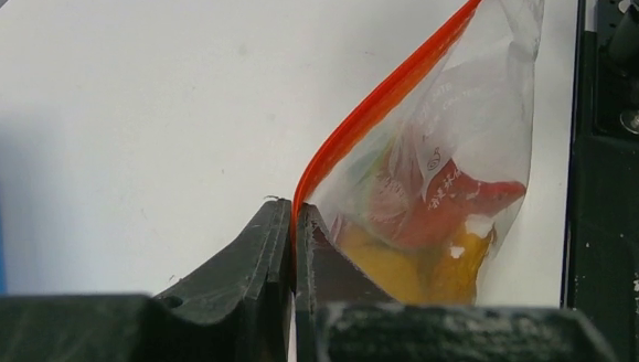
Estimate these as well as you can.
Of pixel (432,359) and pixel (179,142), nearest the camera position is pixel (432,359).
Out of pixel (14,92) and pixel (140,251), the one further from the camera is pixel (14,92).
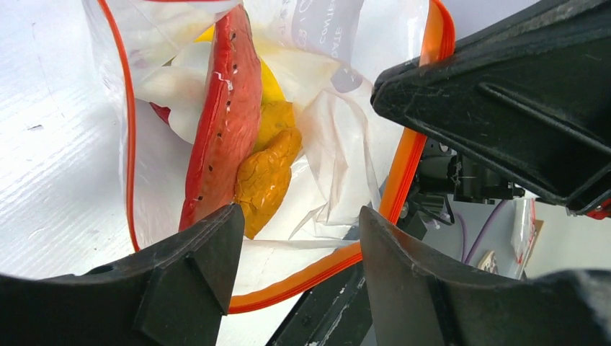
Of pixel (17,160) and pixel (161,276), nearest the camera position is pixel (161,276).
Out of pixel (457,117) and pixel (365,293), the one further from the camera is pixel (365,293).
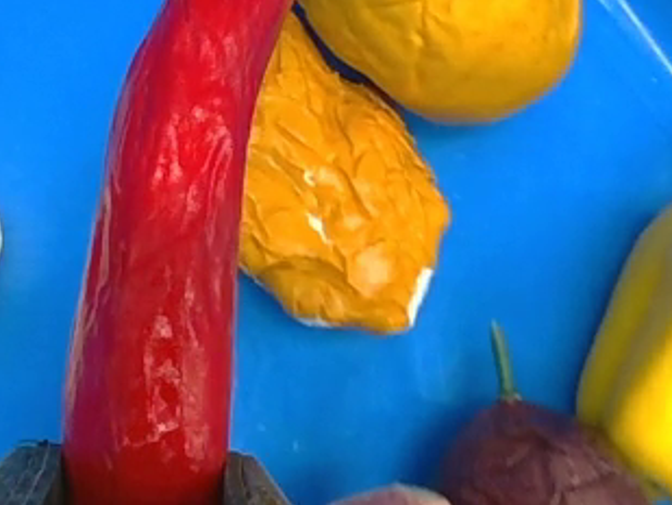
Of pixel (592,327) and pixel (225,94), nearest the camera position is pixel (225,94).
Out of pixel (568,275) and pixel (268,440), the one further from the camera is pixel (568,275).
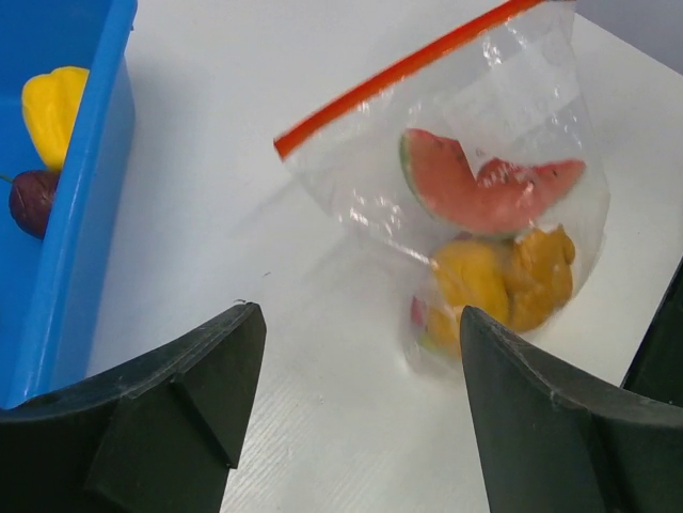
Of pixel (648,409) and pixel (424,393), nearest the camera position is pixel (648,409).
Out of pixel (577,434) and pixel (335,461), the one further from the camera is pixel (335,461).
